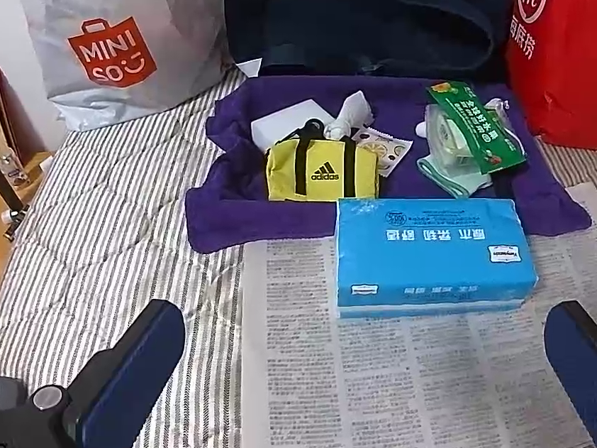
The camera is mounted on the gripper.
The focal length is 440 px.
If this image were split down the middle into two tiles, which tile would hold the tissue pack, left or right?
right
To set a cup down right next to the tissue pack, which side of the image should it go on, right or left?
right
